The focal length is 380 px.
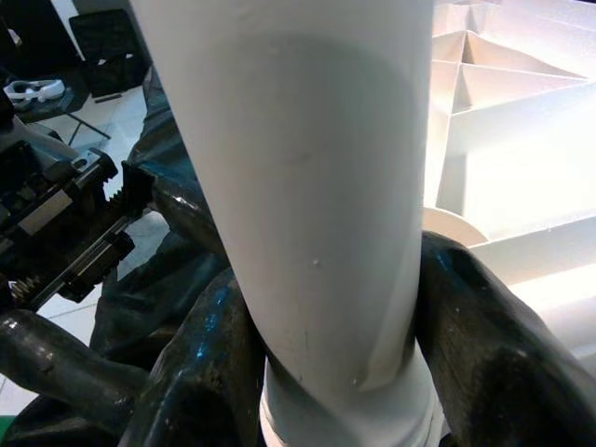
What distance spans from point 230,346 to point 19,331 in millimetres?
98

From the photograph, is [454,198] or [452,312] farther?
[454,198]

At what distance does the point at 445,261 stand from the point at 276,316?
0.03m

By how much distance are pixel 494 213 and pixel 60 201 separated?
8.23 inches

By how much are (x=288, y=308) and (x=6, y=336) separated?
108mm

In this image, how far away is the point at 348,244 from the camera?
2.20 inches

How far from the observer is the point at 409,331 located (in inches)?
2.90

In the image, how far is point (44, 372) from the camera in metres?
0.11

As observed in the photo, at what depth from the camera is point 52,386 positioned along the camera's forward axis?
109mm

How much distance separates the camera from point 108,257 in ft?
0.51

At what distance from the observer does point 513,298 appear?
0.06 m

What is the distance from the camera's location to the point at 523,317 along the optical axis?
0.193 feet

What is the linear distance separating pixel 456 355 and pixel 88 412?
3.92 inches

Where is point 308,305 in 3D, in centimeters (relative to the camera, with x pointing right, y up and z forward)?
(0.2, -1.5, 6.1)

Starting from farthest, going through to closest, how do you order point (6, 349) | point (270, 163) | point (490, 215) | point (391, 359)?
point (490, 215), point (6, 349), point (391, 359), point (270, 163)

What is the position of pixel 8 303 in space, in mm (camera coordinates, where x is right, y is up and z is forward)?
(-97, -30, 125)

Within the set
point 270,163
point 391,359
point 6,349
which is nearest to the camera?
point 270,163

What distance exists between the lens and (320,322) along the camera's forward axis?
0.06 m

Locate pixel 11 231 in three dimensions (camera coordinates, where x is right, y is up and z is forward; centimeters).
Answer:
(-9.6, -0.6, 12.5)

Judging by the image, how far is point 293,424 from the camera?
81 mm

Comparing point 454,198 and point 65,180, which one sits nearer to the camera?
point 65,180
